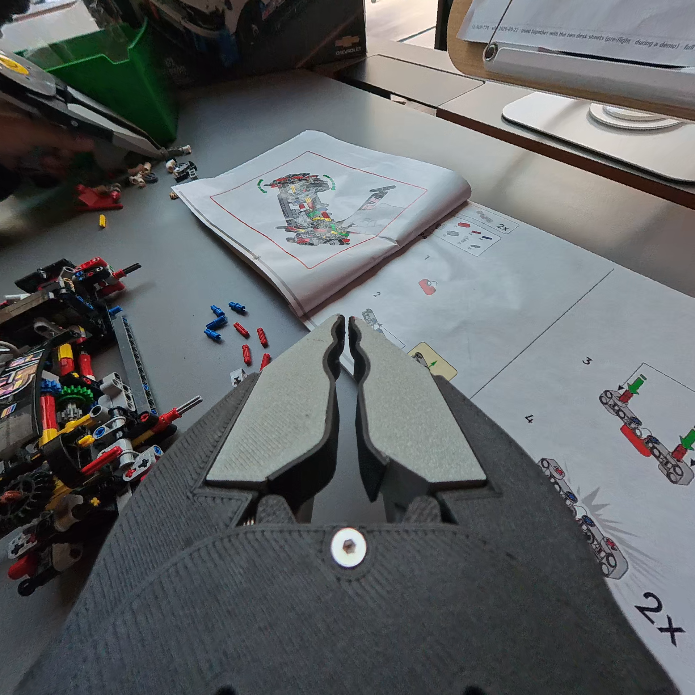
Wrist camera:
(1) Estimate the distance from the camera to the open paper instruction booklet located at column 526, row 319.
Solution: 19.2 centimeters
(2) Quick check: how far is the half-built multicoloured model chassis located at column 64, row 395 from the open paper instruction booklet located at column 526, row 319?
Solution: 28.8 centimeters
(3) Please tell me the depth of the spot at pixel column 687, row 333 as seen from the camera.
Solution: 17.2 centimeters
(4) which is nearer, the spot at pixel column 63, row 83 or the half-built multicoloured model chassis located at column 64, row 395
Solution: the half-built multicoloured model chassis located at column 64, row 395
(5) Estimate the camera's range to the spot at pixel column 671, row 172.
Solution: 24.5 centimeters
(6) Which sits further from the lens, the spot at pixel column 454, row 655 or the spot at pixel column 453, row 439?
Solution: the spot at pixel column 453, row 439
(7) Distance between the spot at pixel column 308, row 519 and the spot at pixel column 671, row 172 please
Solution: 38.7 centimeters
